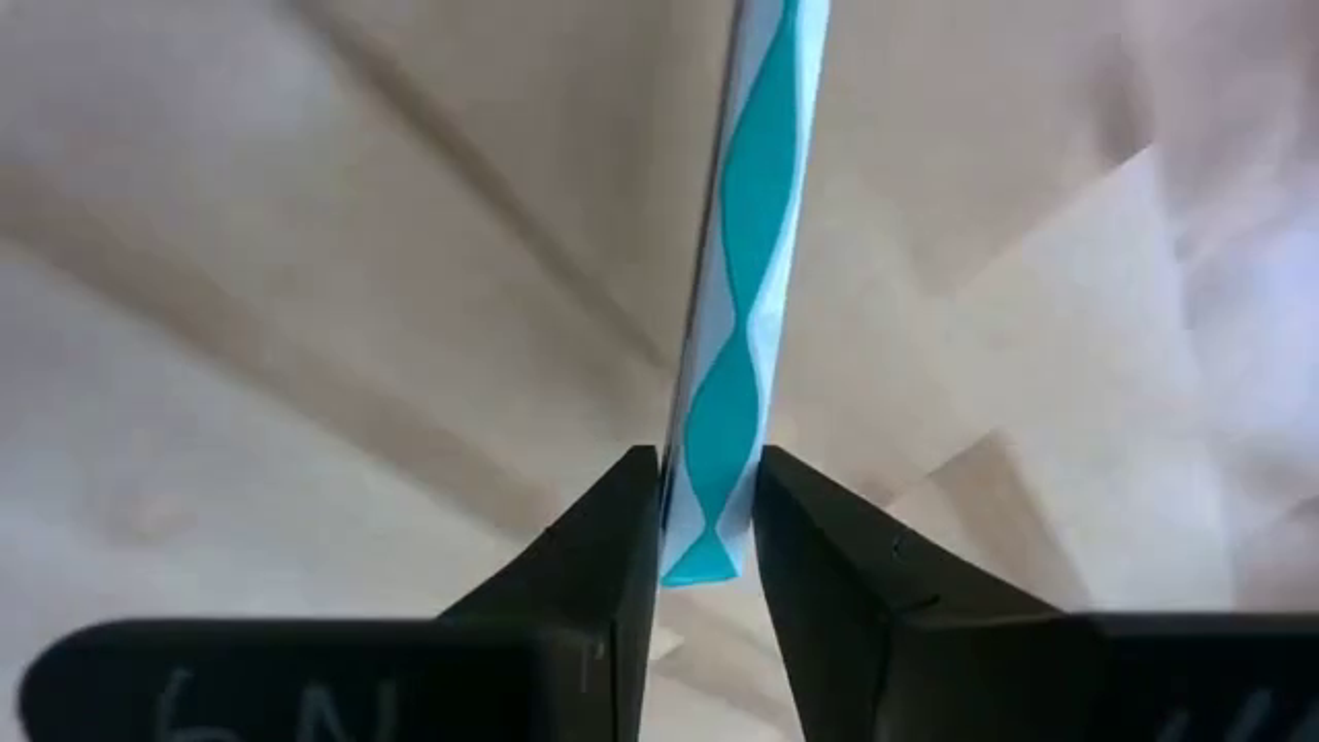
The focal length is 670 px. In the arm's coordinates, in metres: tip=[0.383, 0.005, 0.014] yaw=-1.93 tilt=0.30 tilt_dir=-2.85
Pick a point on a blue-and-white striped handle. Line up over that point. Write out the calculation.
Blue-and-white striped handle: at (722, 409)
Where the gripper would land: (720, 479)
Error right in the picture: about -0.002 m
Error up in the picture: about 0.019 m
Picture right, in the arm's axes = (cos(yaw), sin(yaw)) = (cos(-1.93), sin(-1.93)) = (-0.352, -0.936)
Picture up, in the arm's axes = (-sin(yaw), cos(yaw)) = (0.936, -0.352)
Move = error right * picture right + error up * picture up = -0.002 * (-0.352, -0.936) + 0.019 * (0.936, -0.352) = (0.018, -0.005) m
New position = tip + move = (0.383, 0.005) + (0.018, -0.005) = (0.401, 0.000) m
Length of the move = sqrt(0.018^2 + (-0.005)^2) = 0.019 m
Lined up to begin with (within 0.02 m)? 0.019 < 0.02, so yes
